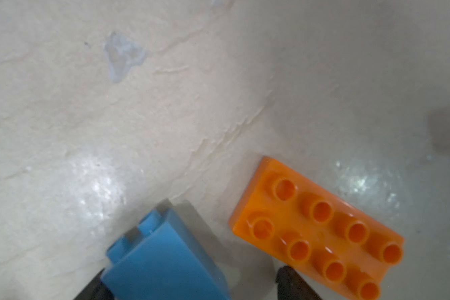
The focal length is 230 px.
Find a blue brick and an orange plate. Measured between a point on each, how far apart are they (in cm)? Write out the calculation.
Blue brick: at (163, 276), depth ≈ 8.1 cm
Orange plate: at (288, 216), depth ≈ 8.9 cm
Gap in the image plane ≈ 5.1 cm
Depth gap = 8.9 - 8.1 = 0.8 cm
Straight-line distance = √(gap in the image plane² + depth gap²) = √(5.1² + 0.8²) = 5.2 cm
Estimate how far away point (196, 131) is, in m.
0.094
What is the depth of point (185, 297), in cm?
8.2
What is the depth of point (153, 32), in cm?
9.0
